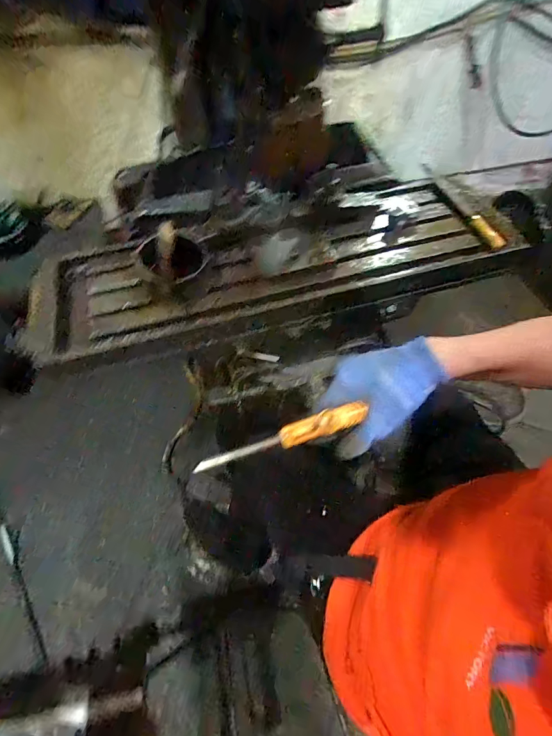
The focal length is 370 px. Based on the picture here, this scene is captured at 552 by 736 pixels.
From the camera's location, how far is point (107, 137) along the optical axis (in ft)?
4.737

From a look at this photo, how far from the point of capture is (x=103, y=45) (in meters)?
1.181

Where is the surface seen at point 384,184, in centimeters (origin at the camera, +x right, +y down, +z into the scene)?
(21.0, -35.7, 72.5)

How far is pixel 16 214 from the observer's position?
1.328 meters

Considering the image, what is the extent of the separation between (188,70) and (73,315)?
455 millimetres

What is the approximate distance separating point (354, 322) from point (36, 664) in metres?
1.258

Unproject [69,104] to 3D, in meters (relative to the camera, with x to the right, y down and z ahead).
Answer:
(-0.750, -0.957, 1.359)

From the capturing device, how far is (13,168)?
1492 millimetres

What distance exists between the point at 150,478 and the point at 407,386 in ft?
4.054

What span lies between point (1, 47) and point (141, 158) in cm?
49.7

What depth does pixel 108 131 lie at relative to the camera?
1.427 meters

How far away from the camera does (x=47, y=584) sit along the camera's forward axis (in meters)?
1.150

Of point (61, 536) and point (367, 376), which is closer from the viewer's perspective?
point (367, 376)

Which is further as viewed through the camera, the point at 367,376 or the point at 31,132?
the point at 31,132

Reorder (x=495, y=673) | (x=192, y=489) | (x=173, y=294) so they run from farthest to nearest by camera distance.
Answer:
(x=192, y=489), (x=173, y=294), (x=495, y=673)

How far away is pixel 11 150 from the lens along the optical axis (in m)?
1.434

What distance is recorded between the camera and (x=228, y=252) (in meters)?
0.630

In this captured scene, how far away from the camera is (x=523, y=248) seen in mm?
629

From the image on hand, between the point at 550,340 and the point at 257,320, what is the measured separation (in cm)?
38.3

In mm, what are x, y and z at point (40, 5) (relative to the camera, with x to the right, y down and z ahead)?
(-697, -1071, 1105)

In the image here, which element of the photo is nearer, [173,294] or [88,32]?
[173,294]

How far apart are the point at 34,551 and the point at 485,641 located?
141.2 cm

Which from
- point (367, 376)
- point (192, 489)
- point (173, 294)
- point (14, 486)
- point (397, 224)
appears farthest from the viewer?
point (14, 486)
